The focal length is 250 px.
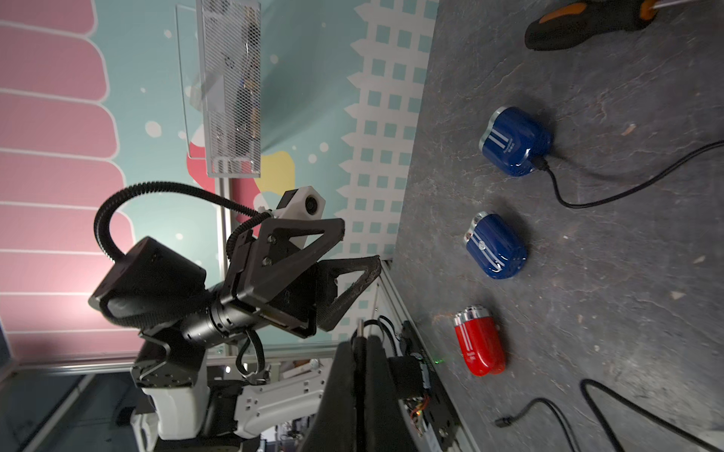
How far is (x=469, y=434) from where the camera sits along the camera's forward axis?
0.35m

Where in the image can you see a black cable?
[588, 203]

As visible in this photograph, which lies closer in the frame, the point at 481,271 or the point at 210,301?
the point at 210,301

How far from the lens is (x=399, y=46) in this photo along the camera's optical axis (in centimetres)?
56.7

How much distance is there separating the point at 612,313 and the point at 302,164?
1.860ft

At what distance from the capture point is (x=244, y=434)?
0.40 metres

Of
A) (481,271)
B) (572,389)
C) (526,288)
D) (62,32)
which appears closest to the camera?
(572,389)

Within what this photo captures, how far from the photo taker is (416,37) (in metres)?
0.57

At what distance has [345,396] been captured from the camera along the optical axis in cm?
6.8

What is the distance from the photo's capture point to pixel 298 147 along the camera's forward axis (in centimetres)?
60.0

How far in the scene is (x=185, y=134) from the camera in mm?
551

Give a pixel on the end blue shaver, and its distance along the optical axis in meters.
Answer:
(515,142), 0.257 meters

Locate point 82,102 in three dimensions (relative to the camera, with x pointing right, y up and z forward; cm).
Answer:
(-54.7, 21.6, 50.3)

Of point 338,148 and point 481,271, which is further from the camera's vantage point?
point 338,148

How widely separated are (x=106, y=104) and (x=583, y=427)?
84.9 cm

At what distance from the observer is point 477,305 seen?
317 millimetres

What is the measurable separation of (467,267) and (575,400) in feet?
0.57

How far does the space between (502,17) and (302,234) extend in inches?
14.21

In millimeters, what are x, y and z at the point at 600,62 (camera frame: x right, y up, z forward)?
(205, 122, 211)
